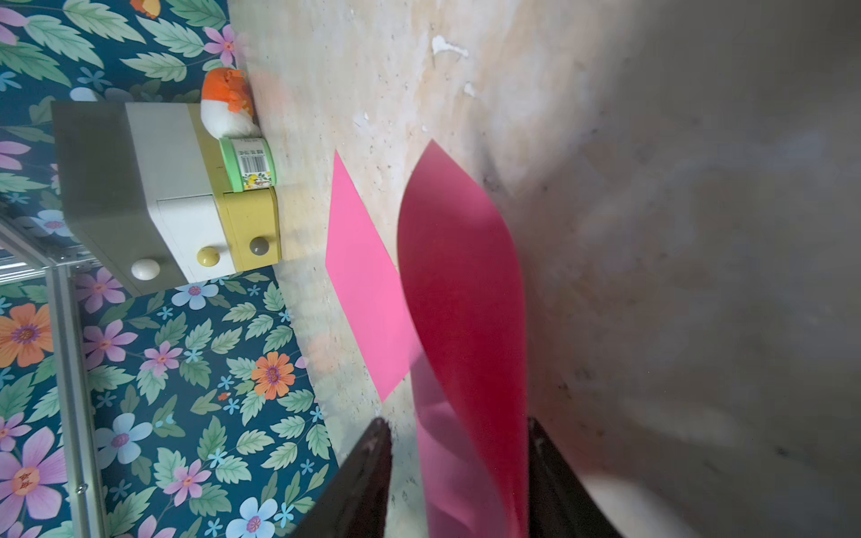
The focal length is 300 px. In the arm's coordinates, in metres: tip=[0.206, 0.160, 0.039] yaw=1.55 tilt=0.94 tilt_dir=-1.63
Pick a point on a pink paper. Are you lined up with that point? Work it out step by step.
Pink paper: pixel (363, 273)
Going straight down, the gripper lands at: (518, 383)
Error right in the image ≈ -0.148 m
Error up in the image ≈ -0.017 m, after correcting for the viewing angle (in raw pixels, the point is above the landing spot)
Image right, in the arm's axes = (cos(yaw), sin(yaw)) = (cos(1.55), sin(1.55)) = (0.021, 1.000)
Image up, in the arm's axes = (-sin(yaw), cos(yaw)) = (-1.000, 0.021)
Move = error right * image right + error up * image up = -0.148 * (0.021, 1.000) + (-0.017) * (-1.000, 0.021) = (0.014, -0.148) m
Goal = tip + move = (0.206, 0.160) + (0.014, -0.148) = (0.220, 0.012) m
Length of the move = sqrt(0.014^2 + (-0.148)^2) = 0.149 m
Lined up (within 0.02 m)? 0.149 >= 0.02, so no
